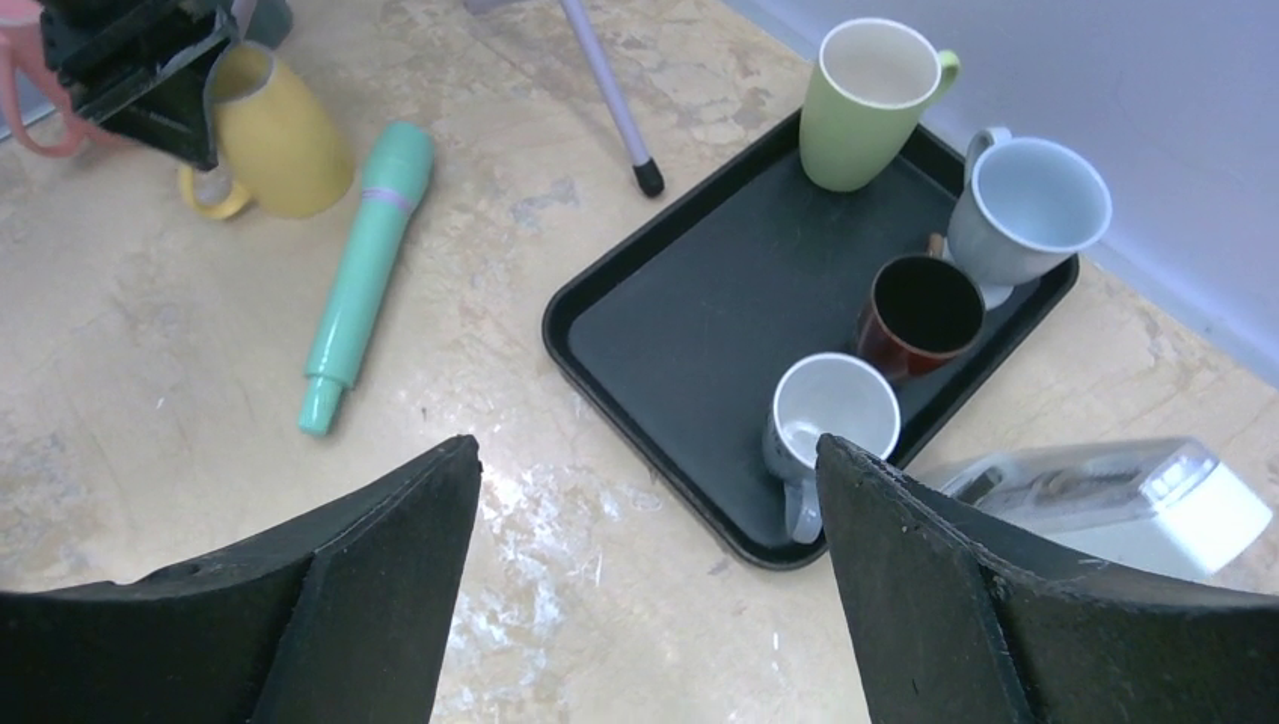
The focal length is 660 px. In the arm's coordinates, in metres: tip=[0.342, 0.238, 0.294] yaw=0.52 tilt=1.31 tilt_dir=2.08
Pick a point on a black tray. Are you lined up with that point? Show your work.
Black tray: at (687, 285)
Spot straight below the gripper: (636, 633)
Offset right in the image ≈ 0.035 m
Offset up in the image ≈ 0.236 m
Image right, in the arm's axes = (cos(yaw), sin(yaw)) = (cos(0.52), sin(0.52)) = (0.868, 0.497)
Image up, in the arm's axes = (-sin(yaw), cos(yaw)) = (-0.497, 0.868)
Move = offset right * image right + offset up * image up = 0.035 * (0.868, 0.497) + 0.236 * (-0.497, 0.868) = (-0.087, 0.222) m
New position = tip + move = (0.342, 0.238) + (-0.087, 0.222) = (0.255, 0.460) m
Distance to move = sqrt((-0.087)^2 + 0.222^2) = 0.238 m
Lined up (within 0.02 m)? 0.238 >= 0.02, so no
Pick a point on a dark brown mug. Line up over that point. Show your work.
Dark brown mug: at (919, 312)
Spot straight below the gripper: (636, 633)
Offset right in the image ≈ 0.180 m
Offset up in the image ≈ 0.185 m
Image right, in the arm's axes = (cos(yaw), sin(yaw)) = (cos(0.52), sin(0.52)) = (0.868, 0.497)
Image up, in the arm's axes = (-sin(yaw), cos(yaw)) = (-0.497, 0.868)
Move = offset right * image right + offset up * image up = 0.180 * (0.868, 0.497) + 0.185 * (-0.497, 0.868) = (0.064, 0.250) m
New position = tip + move = (0.342, 0.238) + (0.064, 0.250) = (0.406, 0.488) m
Distance to move = sqrt(0.064^2 + 0.250^2) = 0.258 m
Lined up to begin with (within 0.02 m)? 0.258 >= 0.02, so no
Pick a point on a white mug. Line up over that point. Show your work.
White mug: at (822, 415)
Spot straight below the gripper: (636, 633)
Offset right in the image ≈ 0.116 m
Offset up in the image ≈ 0.125 m
Image right, in the arm's axes = (cos(yaw), sin(yaw)) = (cos(0.52), sin(0.52)) = (0.868, 0.497)
Image up, in the arm's axes = (-sin(yaw), cos(yaw)) = (-0.497, 0.868)
Move = offset right * image right + offset up * image up = 0.116 * (0.868, 0.497) + 0.125 * (-0.497, 0.868) = (0.039, 0.166) m
New position = tip + move = (0.342, 0.238) + (0.039, 0.166) = (0.381, 0.404) m
Distance to move = sqrt(0.039^2 + 0.166^2) = 0.171 m
Lined up to begin with (within 0.02 m)? 0.171 >= 0.02, so no
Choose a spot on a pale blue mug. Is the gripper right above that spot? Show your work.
Pale blue mug: at (1033, 204)
Spot straight below the gripper: (636, 633)
Offset right in the image ≈ 0.263 m
Offset up in the image ≈ 0.256 m
Image right, in the arm's axes = (cos(yaw), sin(yaw)) = (cos(0.52), sin(0.52)) = (0.868, 0.497)
Image up, in the arm's axes = (-sin(yaw), cos(yaw)) = (-0.497, 0.868)
Move = offset right * image right + offset up * image up = 0.263 * (0.868, 0.497) + 0.256 * (-0.497, 0.868) = (0.101, 0.353) m
New position = tip + move = (0.342, 0.238) + (0.101, 0.353) = (0.443, 0.591) m
Distance to move = sqrt(0.101^2 + 0.353^2) = 0.367 m
Lined up (within 0.02 m)? 0.367 >= 0.02, so no
